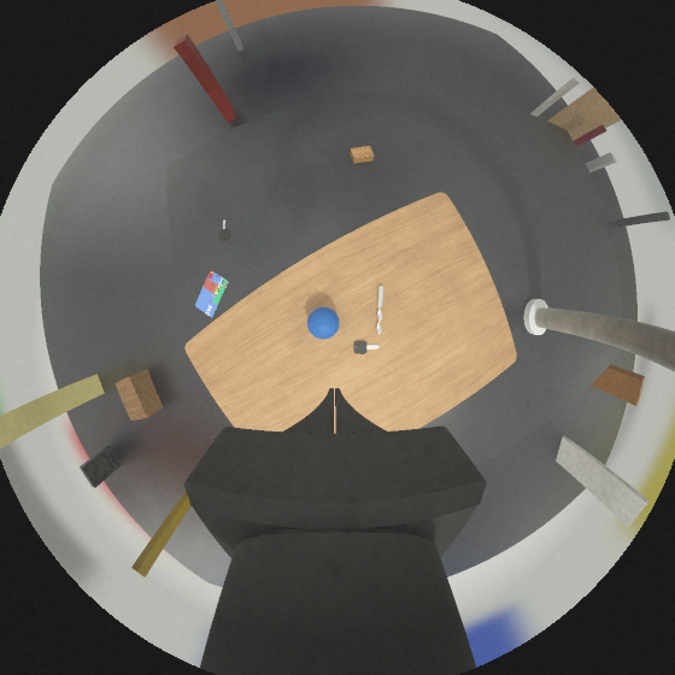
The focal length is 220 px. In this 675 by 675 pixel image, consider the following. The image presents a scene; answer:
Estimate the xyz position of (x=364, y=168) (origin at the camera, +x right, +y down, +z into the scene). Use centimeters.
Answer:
(5.6, -35.0, 36.6)

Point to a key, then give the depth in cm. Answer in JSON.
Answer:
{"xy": [363, 347], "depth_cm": 42.0}

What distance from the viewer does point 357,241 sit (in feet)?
1.282

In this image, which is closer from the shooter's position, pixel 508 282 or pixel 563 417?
pixel 508 282

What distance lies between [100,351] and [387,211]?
247.1 centimetres

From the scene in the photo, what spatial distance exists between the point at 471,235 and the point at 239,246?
489 millimetres

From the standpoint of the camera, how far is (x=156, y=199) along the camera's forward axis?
40.39 inches

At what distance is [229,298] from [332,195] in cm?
29.1

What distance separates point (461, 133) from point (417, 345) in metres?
0.569

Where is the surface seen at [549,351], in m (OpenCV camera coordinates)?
(0.590, 0.039, 0.422)

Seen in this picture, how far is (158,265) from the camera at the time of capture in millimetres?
1110

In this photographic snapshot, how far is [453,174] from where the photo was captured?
360mm

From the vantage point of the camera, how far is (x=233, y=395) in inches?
17.47

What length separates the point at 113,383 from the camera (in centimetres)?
126.7

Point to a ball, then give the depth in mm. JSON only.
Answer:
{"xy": [323, 323], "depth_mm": 359}

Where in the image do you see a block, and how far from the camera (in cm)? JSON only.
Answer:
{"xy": [362, 154], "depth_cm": 34.0}

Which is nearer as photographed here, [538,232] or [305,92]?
[538,232]

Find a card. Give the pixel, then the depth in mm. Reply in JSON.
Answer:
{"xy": [211, 293], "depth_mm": 411}

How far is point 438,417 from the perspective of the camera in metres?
0.450

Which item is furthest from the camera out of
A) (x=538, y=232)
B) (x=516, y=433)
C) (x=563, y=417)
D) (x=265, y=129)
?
(x=563, y=417)

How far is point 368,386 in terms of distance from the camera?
0.435 m
